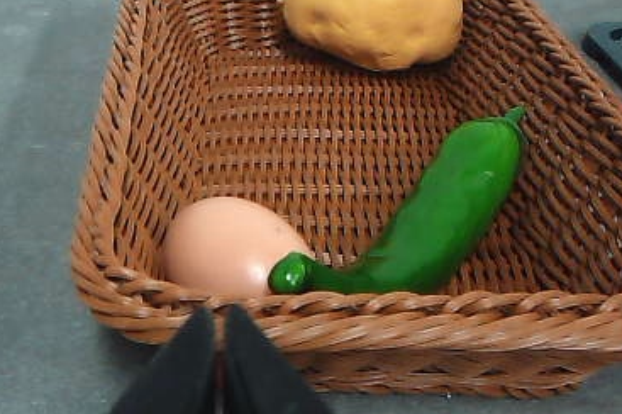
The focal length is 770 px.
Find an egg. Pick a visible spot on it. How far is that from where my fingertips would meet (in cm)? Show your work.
Where the fingertips would meet: pixel (225, 330), depth ≈ 12.3 cm
Egg: pixel (224, 245), depth ≈ 24.5 cm
Forward = object depth - fingertip depth = 24.5 - 12.3 = 12.2 cm
Right of the fingertips ≈ 0.1 cm
Down from the fingertips ≈ 0.2 cm
Straight-line distance = √(forward² + right² + down²) = √(12.2² + 0.1² + 0.2²) = 12.2 cm
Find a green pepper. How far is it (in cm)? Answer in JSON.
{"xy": [446, 216], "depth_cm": 27.1}
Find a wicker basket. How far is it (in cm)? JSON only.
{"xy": [607, 262], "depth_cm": 25.6}
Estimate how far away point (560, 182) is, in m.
0.291
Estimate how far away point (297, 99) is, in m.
0.392
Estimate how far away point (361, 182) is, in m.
0.334
